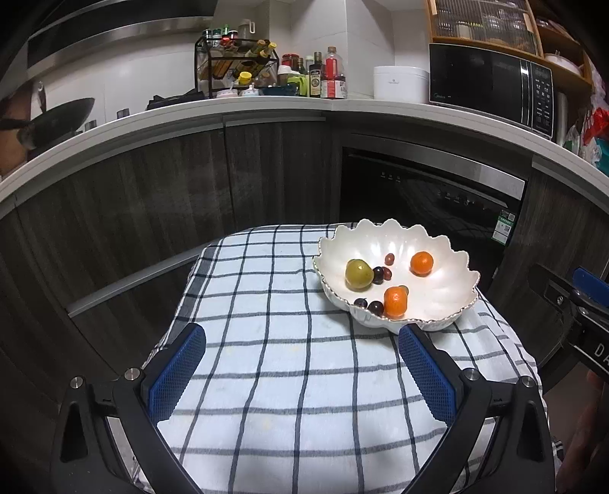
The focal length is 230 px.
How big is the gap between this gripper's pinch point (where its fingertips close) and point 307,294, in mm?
265

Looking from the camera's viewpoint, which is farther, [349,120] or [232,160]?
[349,120]

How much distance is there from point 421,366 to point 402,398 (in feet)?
0.667

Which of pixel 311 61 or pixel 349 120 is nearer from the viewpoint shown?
pixel 349 120

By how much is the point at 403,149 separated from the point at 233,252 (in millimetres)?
538

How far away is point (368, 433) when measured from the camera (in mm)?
193

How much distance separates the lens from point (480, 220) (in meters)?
0.467

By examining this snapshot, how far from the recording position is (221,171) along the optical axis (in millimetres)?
559

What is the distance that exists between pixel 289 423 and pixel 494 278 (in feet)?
2.025

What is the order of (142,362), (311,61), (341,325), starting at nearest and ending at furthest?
(341,325), (142,362), (311,61)

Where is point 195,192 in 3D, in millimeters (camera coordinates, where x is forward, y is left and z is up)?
(539, 270, 171)

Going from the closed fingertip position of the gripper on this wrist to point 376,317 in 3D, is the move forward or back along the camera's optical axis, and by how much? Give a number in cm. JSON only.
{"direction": "forward", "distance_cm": 13.3}

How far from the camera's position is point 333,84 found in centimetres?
68.6

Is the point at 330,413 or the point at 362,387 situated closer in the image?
the point at 330,413

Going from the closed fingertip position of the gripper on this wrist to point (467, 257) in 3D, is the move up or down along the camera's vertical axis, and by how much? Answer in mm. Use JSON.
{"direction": "up", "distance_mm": 38}

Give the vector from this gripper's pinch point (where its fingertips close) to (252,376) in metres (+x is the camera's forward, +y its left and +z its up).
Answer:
(0.132, 0.061, -0.113)

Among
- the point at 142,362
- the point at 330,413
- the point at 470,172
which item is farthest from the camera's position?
the point at 142,362

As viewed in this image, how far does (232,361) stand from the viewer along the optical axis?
280 mm

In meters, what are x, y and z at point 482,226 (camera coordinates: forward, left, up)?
(0.464, -0.472, 0.085)

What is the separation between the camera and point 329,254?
420 millimetres

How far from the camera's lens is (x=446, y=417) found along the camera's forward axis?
0.055 meters

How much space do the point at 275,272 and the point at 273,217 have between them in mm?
345

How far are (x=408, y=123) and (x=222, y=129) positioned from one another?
0.502 meters

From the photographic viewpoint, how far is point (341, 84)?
689 mm

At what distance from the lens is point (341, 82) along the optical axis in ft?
2.251

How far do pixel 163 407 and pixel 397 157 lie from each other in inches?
28.41

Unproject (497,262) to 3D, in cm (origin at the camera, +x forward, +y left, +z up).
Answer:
(45.5, -52.3, -1.0)
